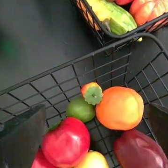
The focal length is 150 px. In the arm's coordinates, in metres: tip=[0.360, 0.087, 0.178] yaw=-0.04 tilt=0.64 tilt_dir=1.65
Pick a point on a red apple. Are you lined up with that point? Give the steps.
Red apple: pixel (66, 141)
Where the gripper would land if lowered straight down: (99, 119)
Gap right in the picture ≈ -0.045 m
Gap up in the picture ≈ -0.030 m
Picture right, in the arm's axes = (cos(yaw), sin(yaw)) = (cos(-0.04), sin(-0.04)) = (0.999, -0.040)
Picture up, in the arm's axes = (-sin(yaw), cos(yaw)) = (0.040, 0.999)
Move = gap right * picture right + gap up * picture up = -0.045 * (0.999, -0.040) + (-0.030) * (0.040, 0.999) = (-0.046, -0.028) m
Target = tip + move = (0.360, 0.087) + (-0.046, -0.028) = (0.314, 0.059) m
Distance to move = sqrt((-0.046)^2 + (-0.028)^2) = 0.054 m
Lined up (within 0.02 m)? 0.054 >= 0.02, so no
